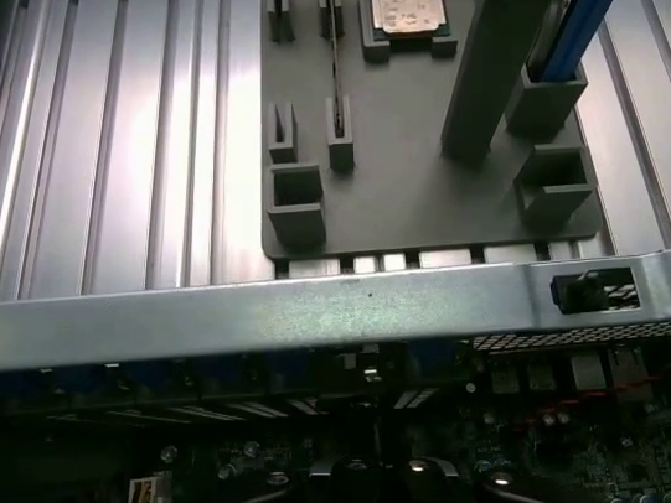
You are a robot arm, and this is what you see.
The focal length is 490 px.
Would the spot at (537, 15) be more than 9.5 cm from the camera in this shot? True or false? True.
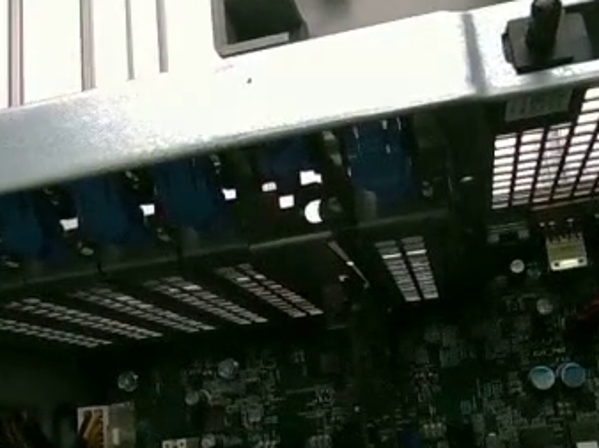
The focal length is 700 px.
Would the spot at (537, 202) be more than 11 cm from the camera in this shot? True or false? True.
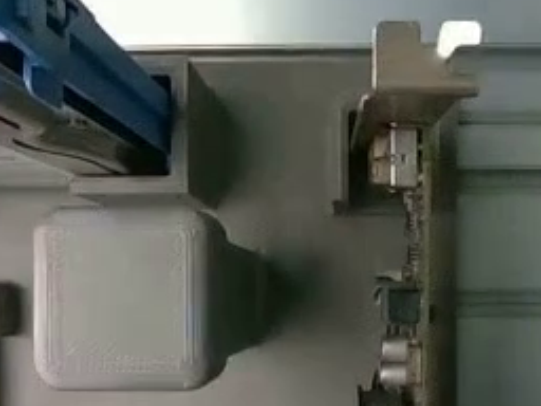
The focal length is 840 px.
Would the spot at (284, 51) be more than 20 cm from the camera in this shot? True or false? True.
